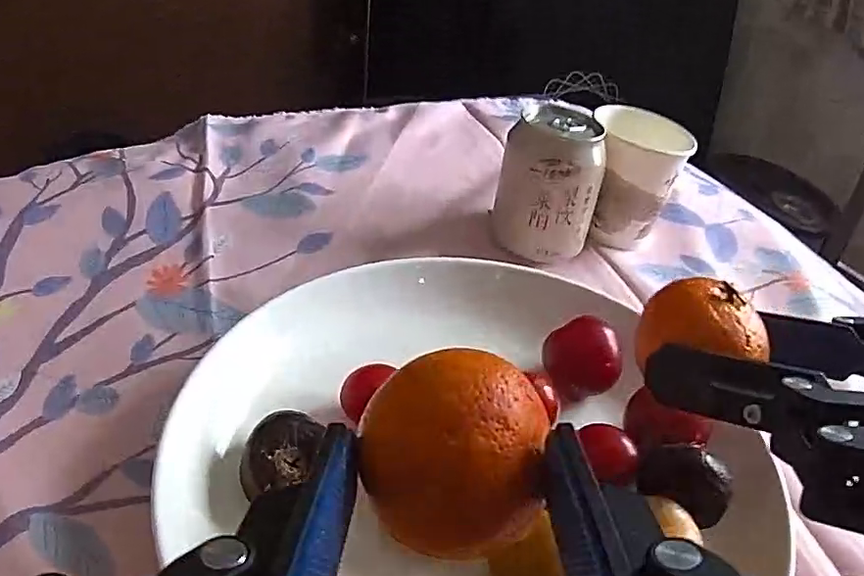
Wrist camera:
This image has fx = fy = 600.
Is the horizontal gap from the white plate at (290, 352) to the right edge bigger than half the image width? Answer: Yes
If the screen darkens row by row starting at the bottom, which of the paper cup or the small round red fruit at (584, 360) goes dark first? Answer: The small round red fruit
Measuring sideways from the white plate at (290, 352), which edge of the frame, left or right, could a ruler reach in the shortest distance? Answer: Left
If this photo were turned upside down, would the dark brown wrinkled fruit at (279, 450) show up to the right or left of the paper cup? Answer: Right
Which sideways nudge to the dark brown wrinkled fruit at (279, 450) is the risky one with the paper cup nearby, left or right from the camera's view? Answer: Right
